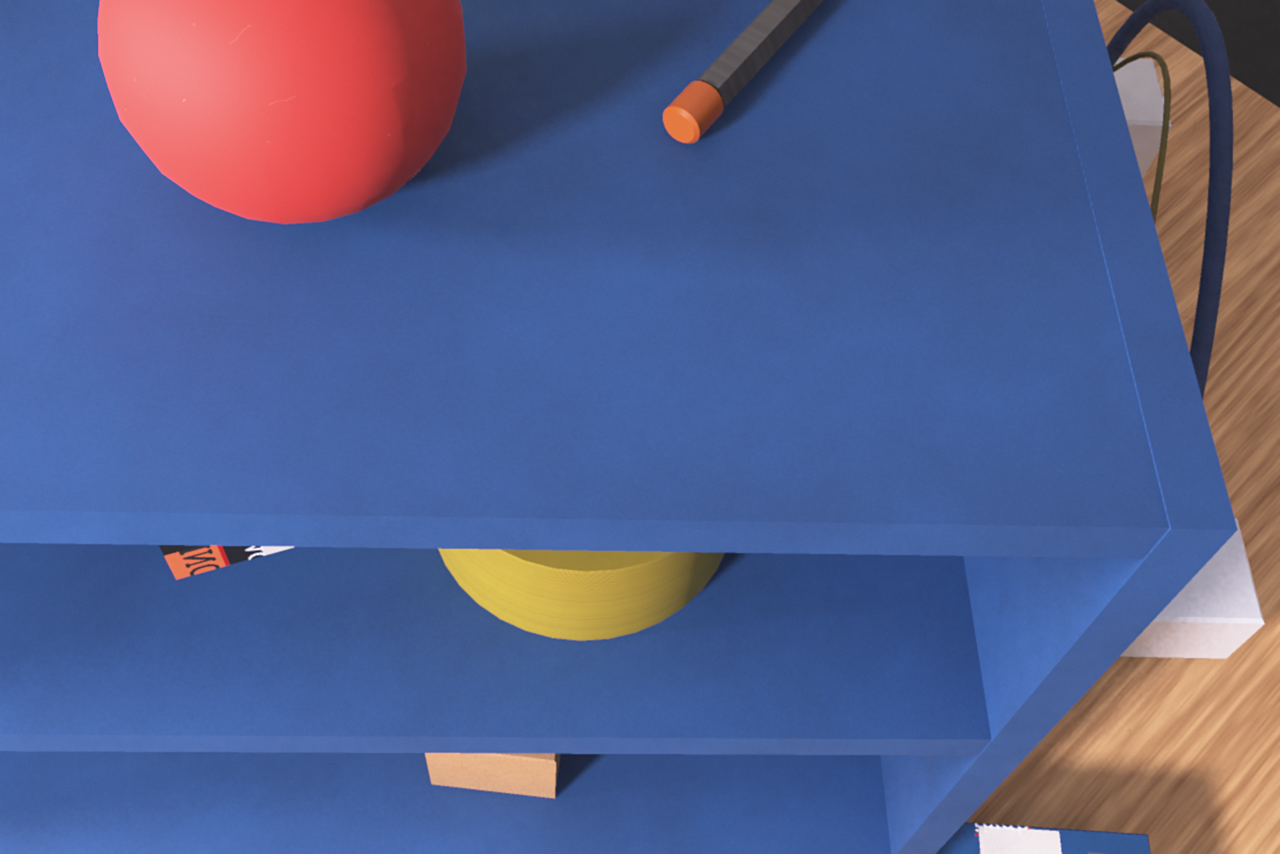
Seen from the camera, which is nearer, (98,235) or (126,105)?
(126,105)

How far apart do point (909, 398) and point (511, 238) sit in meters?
0.099

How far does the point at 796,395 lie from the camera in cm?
30.6

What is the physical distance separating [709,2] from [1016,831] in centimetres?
43.3

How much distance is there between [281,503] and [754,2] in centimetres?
18.8

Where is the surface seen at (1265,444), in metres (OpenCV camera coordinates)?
(0.370, 0.010, 0.819)

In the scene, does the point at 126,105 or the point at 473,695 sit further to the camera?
the point at 473,695

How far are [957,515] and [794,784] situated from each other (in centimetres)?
27.3

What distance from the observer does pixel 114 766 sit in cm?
52.5

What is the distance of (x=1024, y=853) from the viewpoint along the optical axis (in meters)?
0.636

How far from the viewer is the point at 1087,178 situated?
0.345 m

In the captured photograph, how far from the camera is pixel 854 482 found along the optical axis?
0.969 ft

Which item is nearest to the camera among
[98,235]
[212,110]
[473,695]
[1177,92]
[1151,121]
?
[212,110]

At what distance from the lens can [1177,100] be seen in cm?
96.6

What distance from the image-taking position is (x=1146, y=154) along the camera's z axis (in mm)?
829

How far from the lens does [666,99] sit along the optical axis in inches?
13.82

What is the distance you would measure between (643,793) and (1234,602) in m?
0.352

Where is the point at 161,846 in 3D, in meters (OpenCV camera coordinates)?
(-0.176, 0.155, 0.511)

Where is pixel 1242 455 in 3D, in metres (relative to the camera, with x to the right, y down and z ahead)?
(0.354, 0.017, 0.813)

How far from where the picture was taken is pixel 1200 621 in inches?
27.59

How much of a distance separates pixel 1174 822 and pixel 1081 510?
0.472m

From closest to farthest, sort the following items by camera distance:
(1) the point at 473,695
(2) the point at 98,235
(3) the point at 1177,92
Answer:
(2) the point at 98,235
(1) the point at 473,695
(3) the point at 1177,92
